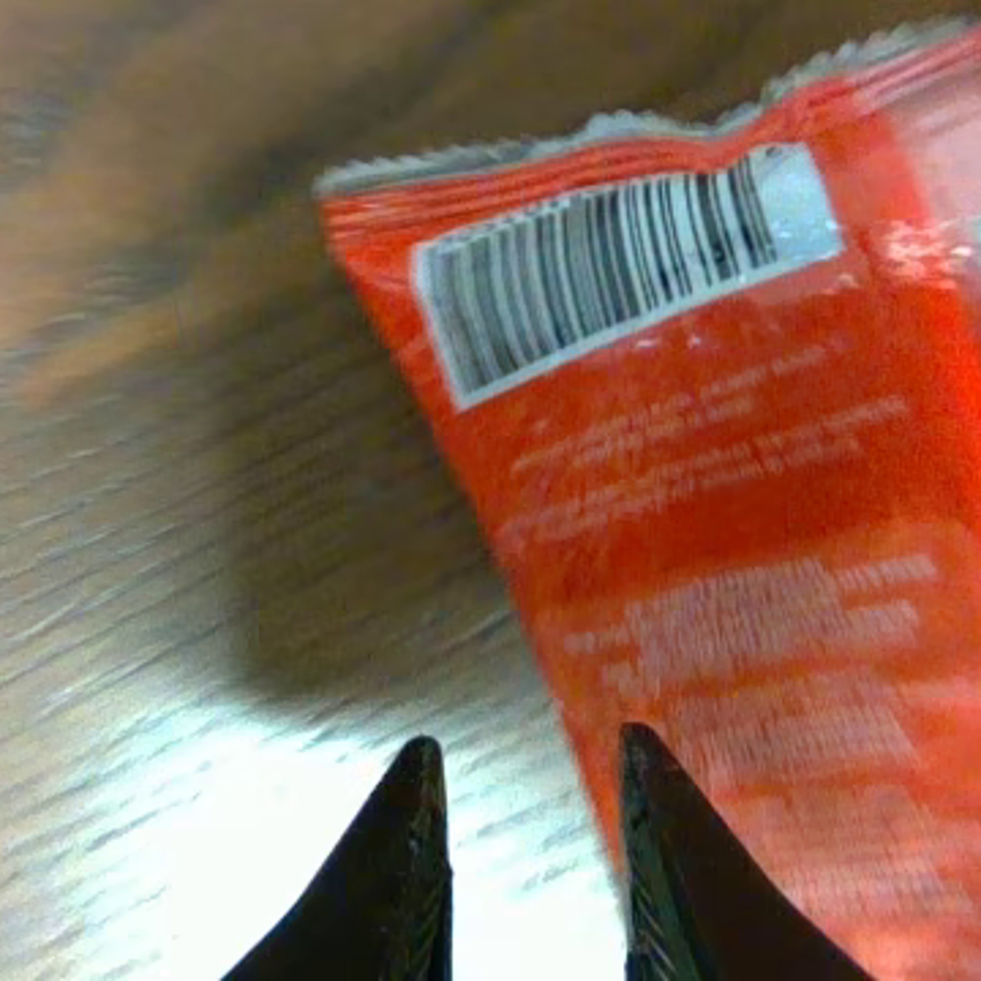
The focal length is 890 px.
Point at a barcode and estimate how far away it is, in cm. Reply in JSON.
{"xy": [549, 282], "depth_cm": 11.6}
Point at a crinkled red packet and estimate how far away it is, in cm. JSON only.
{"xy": [892, 358], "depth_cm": 11.6}
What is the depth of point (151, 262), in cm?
11.3
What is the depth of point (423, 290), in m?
0.116
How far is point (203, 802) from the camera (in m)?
0.121
